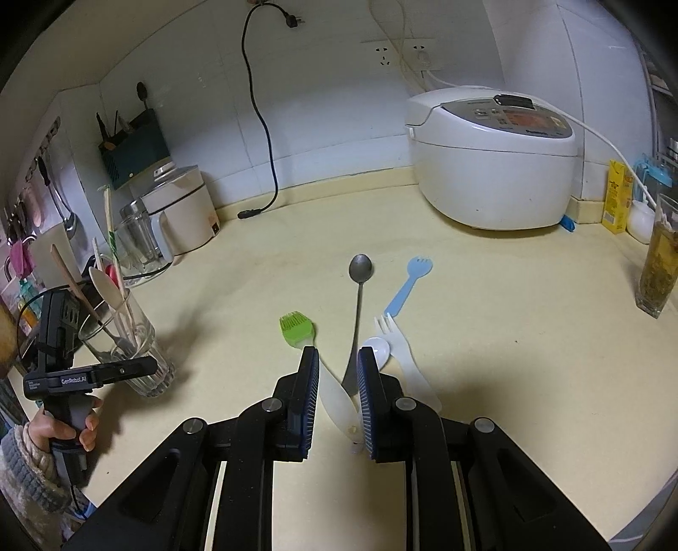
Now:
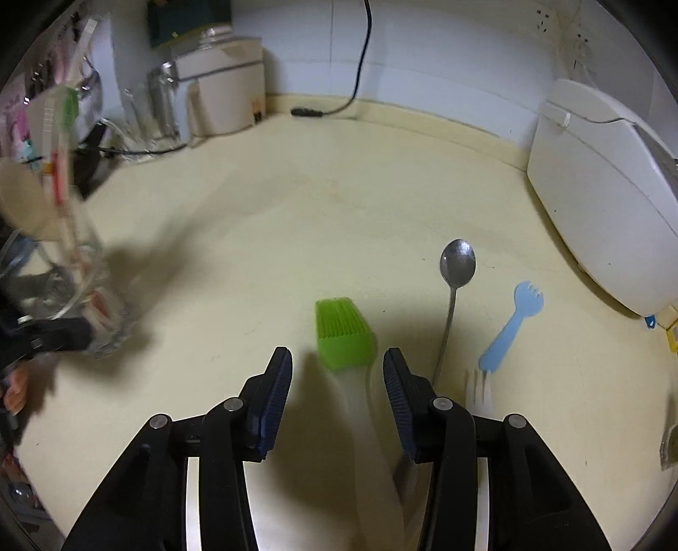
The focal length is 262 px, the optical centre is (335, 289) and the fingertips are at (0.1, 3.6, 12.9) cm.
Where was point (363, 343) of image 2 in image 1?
[308, 327]
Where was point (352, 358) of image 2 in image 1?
[303, 335]
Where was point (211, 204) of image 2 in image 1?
[206, 293]
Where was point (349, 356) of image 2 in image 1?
[301, 335]
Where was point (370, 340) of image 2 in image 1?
[312, 325]
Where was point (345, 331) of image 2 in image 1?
[296, 324]
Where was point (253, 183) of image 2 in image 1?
[227, 274]
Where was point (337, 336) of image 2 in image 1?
[291, 328]
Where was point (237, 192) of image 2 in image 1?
[219, 282]
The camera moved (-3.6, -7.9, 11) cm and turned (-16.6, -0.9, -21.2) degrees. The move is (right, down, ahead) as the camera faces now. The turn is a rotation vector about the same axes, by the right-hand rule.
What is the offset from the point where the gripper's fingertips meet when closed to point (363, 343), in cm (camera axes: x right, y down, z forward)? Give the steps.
In image 1: (308, 327)
Lens distortion: small
Without the rotation = (308, 327) rotated by (16.6, 0.9, 21.2) degrees = (314, 241)
Parallax in y = 241 − 343 = -102 px
Pixels from centre = 241 − 289 = -48 px
Depth = (focal length × move down − pixels from centre × move ahead) / parallax = (262 × (-7.9) − (-48) × 11) / (-102) = (-2069.8 − (-528)) / (-102) = -1541.8 / (-102) = 15.1 cm
Right of the camera = (x − centre x) × depth / focal length = (363 − 335) × 15.1 / 262 = 1.6 cm
Down from the camera = (y − centre y) × depth / focal length = (343 − 289) × 15.1 / 262 = 3.1 cm
Offset = (right, down, depth) − fingertips = (1.6, 3.1, 15.1) − (0.1, 3.6, 12.9) = (1.5, -0.5, 2.2) cm
If I closed now, would that point be between the fingertips? no
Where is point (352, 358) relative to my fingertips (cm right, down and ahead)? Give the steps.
In image 1: (303, 335)
Lens distortion: small
Without the rotation = (303, 335) rotated by (16.6, 0.9, 21.2) degrees = (307, 246)
Parallax in y = 246 − 358 = -112 px
Pixels from centre = 246 − 289 = -43 px
Depth = (focal length × move down − pixels from centre × move ahead) / parallax = (262 × (-7.9) − (-43) × 11) / (-112) = (-2069.8 − (-473)) / (-112) = -1596.8 / (-112) = 14.3 cm
Right of the camera ≈ 1.0 cm
Down from the camera ≈ 3.9 cm
Offset = (right, down, depth) − fingertips = (1.0, 3.9, 14.3) − (0.1, 3.6, 12.9) = (0.9, 0.3, 1.4) cm
If I closed now, would that point be between the fingertips? maybe
